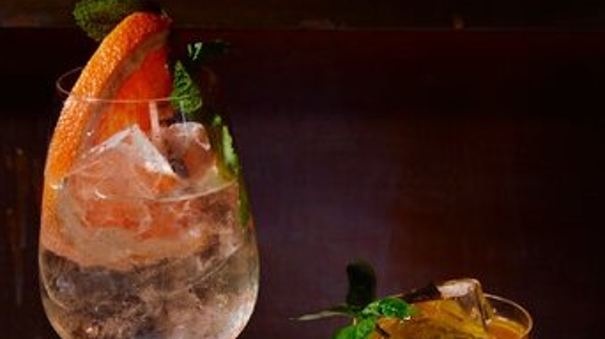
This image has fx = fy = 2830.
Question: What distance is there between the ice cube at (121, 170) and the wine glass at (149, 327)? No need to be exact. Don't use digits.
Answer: six centimetres

